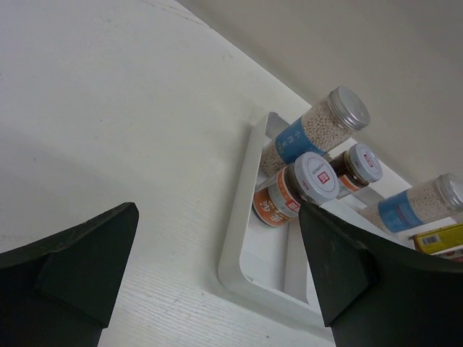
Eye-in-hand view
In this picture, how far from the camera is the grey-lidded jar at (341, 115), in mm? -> 316
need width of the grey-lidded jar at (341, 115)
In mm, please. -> 55
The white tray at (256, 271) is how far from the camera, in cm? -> 32.6
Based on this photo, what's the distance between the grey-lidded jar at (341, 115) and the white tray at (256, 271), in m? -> 0.203
